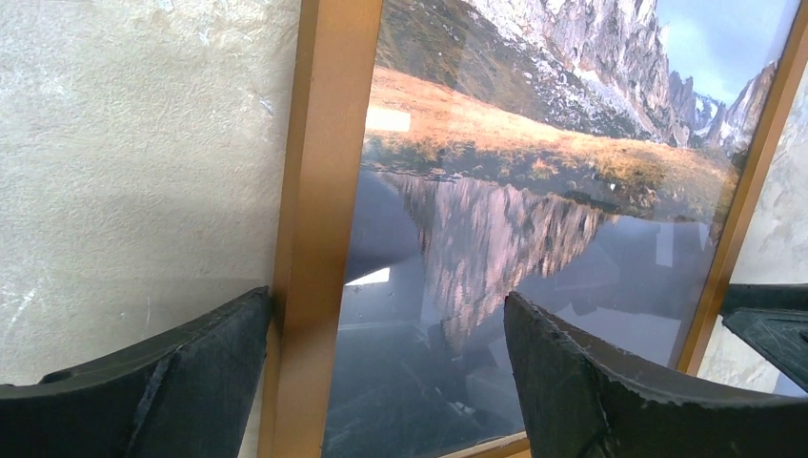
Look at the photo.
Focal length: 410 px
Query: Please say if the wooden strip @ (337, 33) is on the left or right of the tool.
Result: Confirmed: left.
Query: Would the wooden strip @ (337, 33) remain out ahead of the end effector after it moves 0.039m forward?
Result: Yes.
